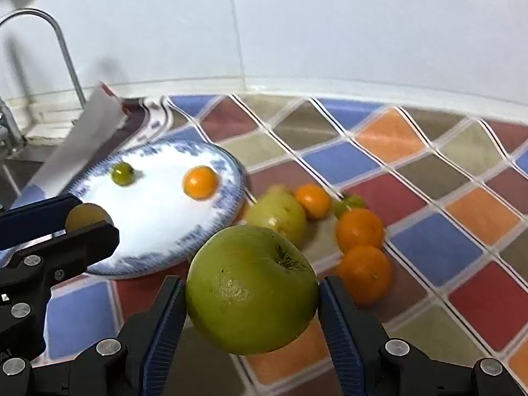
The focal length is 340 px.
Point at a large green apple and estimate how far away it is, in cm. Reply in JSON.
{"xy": [253, 289], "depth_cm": 10.5}
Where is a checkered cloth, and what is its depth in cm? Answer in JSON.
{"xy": [492, 210], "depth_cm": 28.4}
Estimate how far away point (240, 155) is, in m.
0.408
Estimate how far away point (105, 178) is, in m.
0.395
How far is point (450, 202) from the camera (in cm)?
30.3
